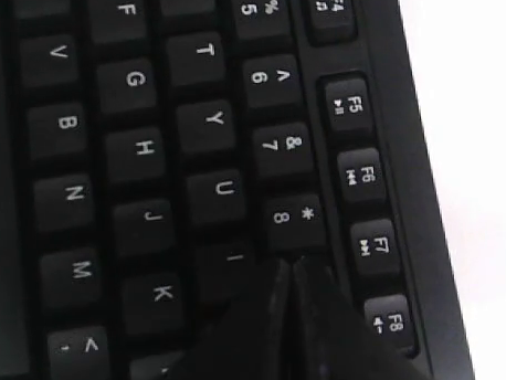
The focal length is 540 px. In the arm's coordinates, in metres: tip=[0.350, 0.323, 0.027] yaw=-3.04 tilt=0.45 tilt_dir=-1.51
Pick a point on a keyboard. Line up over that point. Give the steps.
Keyboard: pixel (169, 109)
Going straight down, the gripper lands at: (287, 316)
Gap right in the image: about -0.032 m
Gap up in the image: about 0.052 m
Image right, in the arm's axes = (cos(yaw), sin(yaw)) = (cos(-3.04), sin(-3.04)) = (-0.995, -0.101)
Image up, in the arm's axes = (-sin(yaw), cos(yaw)) = (0.101, -0.995)
Move = gap right * image right + gap up * image up = -0.032 * (-0.995, -0.101) + 0.052 * (0.101, -0.995) = (0.037, -0.049) m
Target = tip + move = (0.350, 0.323) + (0.037, -0.049) = (0.387, 0.274) m
Length of the move = sqrt(0.037^2 + (-0.049)^2) = 0.061 m
Lined up already (within 0.02 m)? 0.061 >= 0.02, so no
